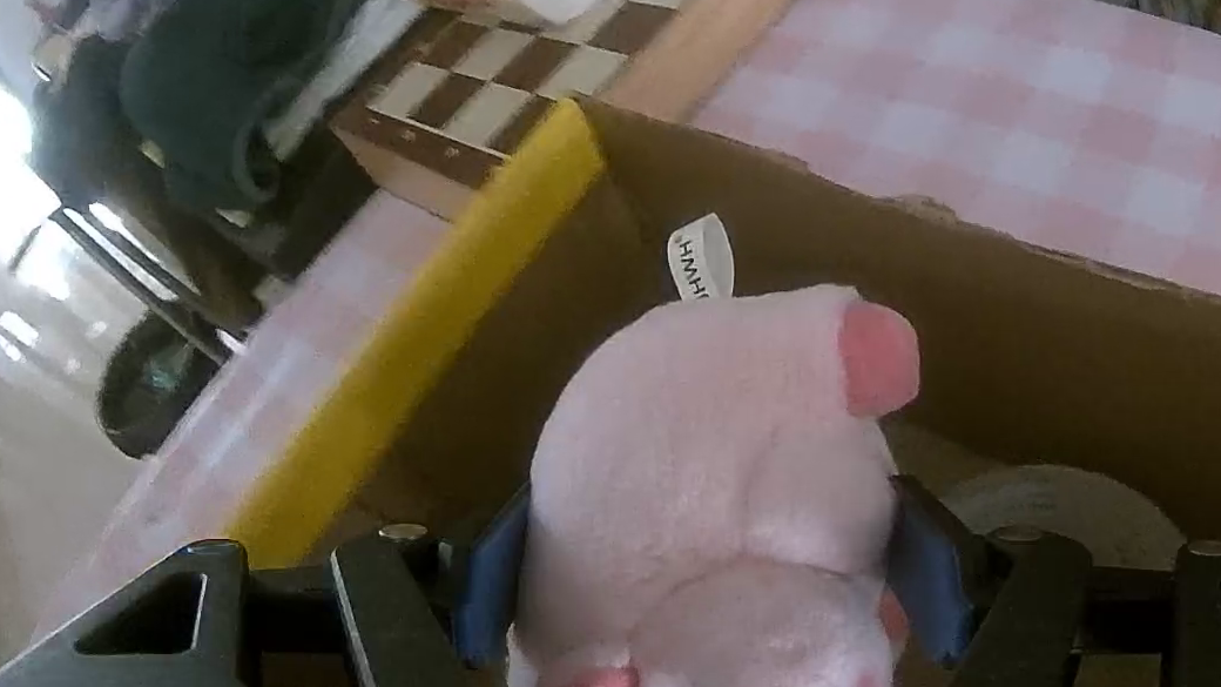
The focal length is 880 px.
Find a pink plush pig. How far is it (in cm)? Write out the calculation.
Pixel: (713, 465)
Edges: (533, 508), (891, 530)
Size in pixels = sqrt((891 - 533)**2 + (530 - 508)**2) = 359 px
Physical size ~ 4.8 cm
Distance = focal length * physical size / size in pixels = 880 * 4.8 / 359 = 11.8 cm
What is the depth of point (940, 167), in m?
0.328
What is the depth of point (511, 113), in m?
0.348
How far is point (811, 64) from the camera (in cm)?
38.5
